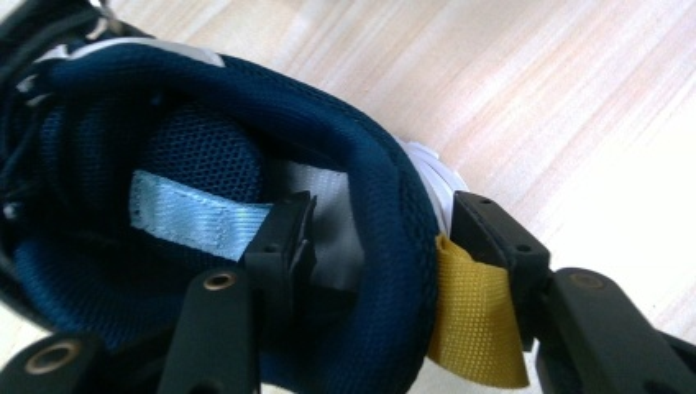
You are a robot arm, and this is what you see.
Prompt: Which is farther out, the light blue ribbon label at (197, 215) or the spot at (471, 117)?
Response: The spot at (471, 117).

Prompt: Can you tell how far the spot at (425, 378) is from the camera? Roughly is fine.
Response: 16 centimetres.

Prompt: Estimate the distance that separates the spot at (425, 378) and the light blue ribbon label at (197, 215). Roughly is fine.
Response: 13 centimetres.

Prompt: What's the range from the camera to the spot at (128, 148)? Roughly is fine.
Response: 12 centimetres.

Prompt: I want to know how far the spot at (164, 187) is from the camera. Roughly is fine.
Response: 10 centimetres.

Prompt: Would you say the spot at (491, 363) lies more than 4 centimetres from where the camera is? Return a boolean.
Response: True

